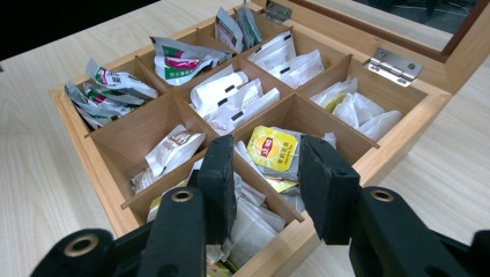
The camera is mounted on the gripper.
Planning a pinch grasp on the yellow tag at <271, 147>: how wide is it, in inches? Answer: around 1.2 in
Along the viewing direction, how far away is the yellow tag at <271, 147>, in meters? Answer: around 0.175 m
